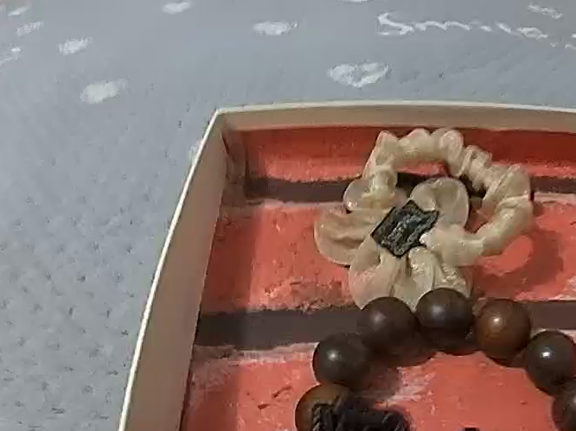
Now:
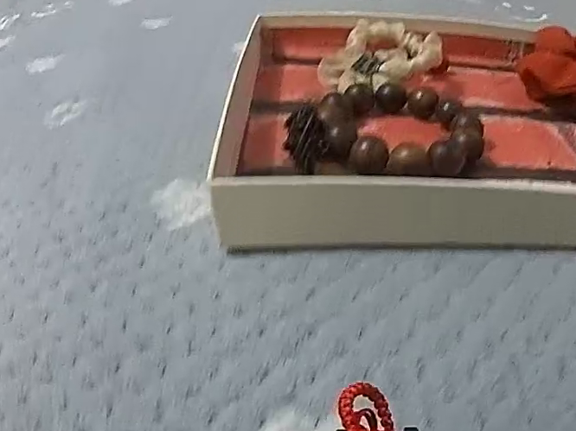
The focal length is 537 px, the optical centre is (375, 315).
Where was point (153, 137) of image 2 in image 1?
[45, 399]
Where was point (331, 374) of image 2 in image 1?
out of view
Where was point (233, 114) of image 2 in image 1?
out of view
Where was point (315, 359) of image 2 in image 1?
out of view
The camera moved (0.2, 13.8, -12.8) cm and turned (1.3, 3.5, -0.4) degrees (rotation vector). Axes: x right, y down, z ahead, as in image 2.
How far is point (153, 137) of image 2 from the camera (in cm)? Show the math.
Same point in image 1: (45, 399)
Lens distortion: too large to triangulate
Estimated depth ≈ 28.4 cm
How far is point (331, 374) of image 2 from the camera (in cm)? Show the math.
Same point in image 1: out of view, so can't triangulate
Estimated depth ≈ 18.4 cm
